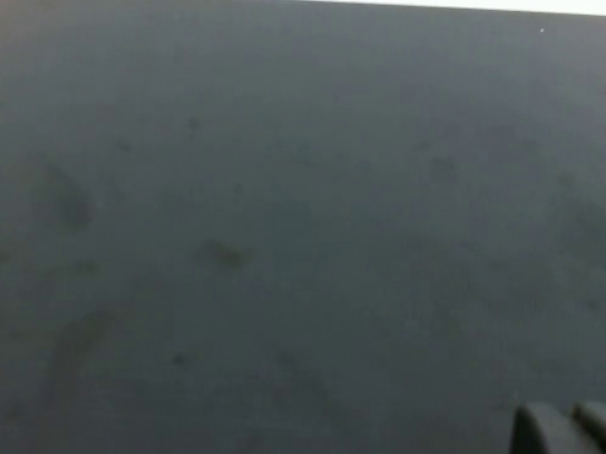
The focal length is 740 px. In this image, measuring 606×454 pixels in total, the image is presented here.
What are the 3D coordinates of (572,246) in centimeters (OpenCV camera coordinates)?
(14.0, 1.0, 39.7)

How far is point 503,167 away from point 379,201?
0.293ft

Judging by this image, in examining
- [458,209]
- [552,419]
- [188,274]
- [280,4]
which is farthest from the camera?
[280,4]

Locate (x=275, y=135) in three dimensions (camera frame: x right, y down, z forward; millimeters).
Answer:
(-16, -54, 445)

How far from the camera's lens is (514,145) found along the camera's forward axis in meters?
0.470

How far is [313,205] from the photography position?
39.6 centimetres

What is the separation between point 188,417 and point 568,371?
0.165 metres

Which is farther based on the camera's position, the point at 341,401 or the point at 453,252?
the point at 453,252

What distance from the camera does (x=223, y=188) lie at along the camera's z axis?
0.398 m

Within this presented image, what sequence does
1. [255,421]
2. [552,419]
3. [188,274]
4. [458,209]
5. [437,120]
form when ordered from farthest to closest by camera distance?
[437,120], [458,209], [188,274], [255,421], [552,419]

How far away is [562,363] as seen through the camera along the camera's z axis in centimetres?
32.9

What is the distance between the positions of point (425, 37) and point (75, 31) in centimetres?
25.7

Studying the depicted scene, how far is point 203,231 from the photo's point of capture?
36.9 cm

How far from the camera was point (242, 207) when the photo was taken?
0.387 metres

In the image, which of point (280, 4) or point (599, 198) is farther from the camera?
point (280, 4)

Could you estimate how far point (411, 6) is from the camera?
0.619 meters

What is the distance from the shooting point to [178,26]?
21.36 inches

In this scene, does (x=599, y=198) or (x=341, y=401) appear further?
(x=599, y=198)

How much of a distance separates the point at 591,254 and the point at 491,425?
13.7cm

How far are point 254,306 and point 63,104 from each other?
0.643 feet

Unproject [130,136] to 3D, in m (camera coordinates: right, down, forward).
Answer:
(-0.099, -0.052, 0.425)

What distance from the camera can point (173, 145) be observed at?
1.391 feet

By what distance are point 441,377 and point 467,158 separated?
176mm
